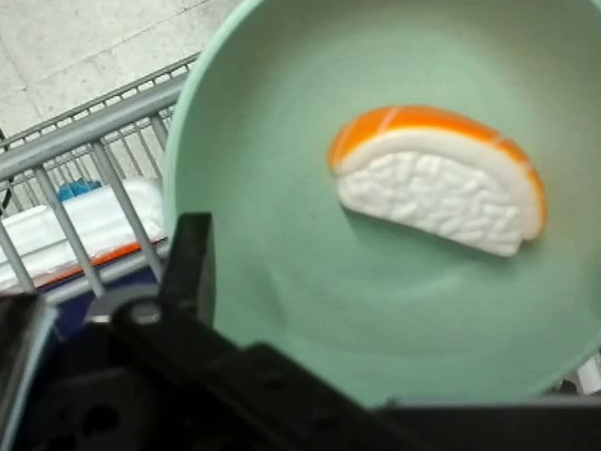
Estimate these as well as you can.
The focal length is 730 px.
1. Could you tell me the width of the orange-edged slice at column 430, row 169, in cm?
Looks like 3.3 centimetres.
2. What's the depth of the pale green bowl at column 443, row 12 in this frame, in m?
Around 0.182 metres.
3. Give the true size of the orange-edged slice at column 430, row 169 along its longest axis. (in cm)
It's about 5.7 centimetres long.
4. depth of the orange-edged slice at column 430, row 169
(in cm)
Roughly 19.2 centimetres.
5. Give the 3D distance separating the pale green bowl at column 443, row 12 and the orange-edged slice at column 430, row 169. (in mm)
Looks like 41 millimetres.
